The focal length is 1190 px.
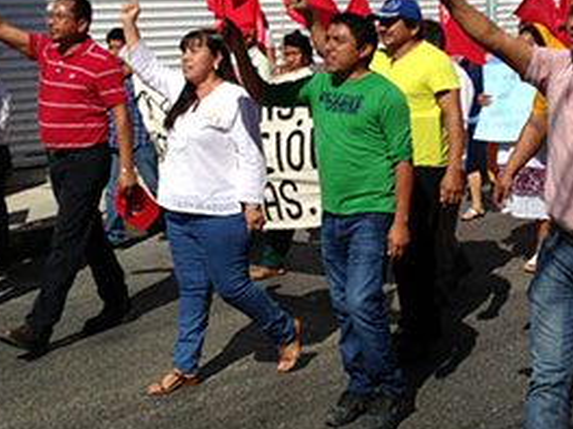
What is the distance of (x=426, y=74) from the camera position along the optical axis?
19.7 feet

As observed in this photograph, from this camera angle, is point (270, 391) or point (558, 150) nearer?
point (558, 150)

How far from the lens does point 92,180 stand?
6.28 meters

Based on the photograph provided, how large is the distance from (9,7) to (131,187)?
5.87m

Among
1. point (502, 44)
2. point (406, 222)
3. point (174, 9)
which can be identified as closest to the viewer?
point (502, 44)

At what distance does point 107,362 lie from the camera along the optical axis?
6.20m

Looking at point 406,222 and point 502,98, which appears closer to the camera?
point 406,222

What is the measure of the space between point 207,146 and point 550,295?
81.0 inches

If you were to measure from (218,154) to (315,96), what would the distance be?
58 centimetres

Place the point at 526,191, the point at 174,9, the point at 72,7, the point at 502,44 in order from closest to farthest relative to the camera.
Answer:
the point at 502,44 → the point at 72,7 → the point at 526,191 → the point at 174,9

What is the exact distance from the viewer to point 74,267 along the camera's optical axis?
6267mm

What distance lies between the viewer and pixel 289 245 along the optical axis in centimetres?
856

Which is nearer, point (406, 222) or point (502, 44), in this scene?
point (502, 44)

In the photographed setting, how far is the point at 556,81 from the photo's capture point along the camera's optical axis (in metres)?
3.97

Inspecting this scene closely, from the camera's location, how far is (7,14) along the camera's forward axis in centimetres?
1137

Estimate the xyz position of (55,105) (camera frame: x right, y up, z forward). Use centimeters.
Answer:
(-120, 57, 621)

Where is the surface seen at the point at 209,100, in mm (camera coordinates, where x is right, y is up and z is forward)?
(-353, 523, 5453)

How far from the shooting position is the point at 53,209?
1004cm

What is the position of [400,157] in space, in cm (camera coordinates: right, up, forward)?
(48, 24, 501)

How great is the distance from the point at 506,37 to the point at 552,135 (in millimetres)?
364

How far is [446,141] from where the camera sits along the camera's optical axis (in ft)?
19.8

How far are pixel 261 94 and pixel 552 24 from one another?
540 centimetres

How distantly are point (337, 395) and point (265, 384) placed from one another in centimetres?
39
